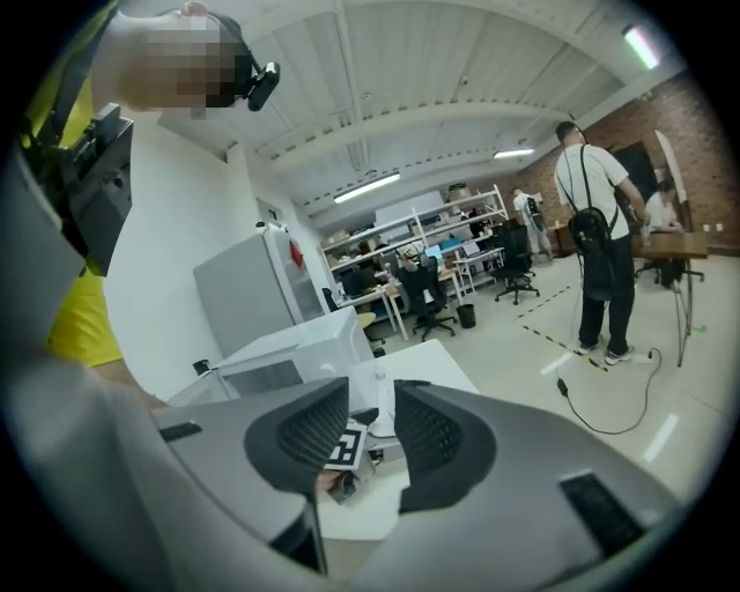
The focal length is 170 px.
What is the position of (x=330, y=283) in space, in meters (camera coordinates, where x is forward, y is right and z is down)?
(3.679, -0.851, -0.216)

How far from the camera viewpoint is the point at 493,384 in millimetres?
1204

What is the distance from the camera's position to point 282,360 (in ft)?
1.270

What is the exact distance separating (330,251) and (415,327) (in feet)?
8.015

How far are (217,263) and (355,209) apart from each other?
364.5cm

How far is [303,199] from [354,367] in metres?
3.895

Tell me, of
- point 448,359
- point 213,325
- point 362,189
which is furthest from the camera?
point 362,189

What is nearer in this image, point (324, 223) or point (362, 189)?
point (362, 189)

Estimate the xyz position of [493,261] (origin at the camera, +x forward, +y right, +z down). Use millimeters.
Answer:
(3080, 2478, -647)

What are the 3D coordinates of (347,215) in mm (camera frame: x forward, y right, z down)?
(3906, -530, -1847)

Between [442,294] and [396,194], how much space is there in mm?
2850

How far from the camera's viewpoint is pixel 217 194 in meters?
1.148

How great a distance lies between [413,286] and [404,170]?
9.542 feet

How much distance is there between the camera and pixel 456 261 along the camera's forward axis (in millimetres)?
3158

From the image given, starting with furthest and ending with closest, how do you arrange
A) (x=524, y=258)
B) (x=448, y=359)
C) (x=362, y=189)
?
1. (x=362, y=189)
2. (x=524, y=258)
3. (x=448, y=359)

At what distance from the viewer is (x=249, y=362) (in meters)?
0.393

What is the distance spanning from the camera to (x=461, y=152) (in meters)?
3.060

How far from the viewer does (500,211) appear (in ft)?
10.292

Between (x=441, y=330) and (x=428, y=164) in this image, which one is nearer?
(x=441, y=330)

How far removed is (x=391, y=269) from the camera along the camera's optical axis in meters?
3.004

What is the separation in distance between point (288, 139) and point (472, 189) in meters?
4.548

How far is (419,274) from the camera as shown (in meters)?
2.060
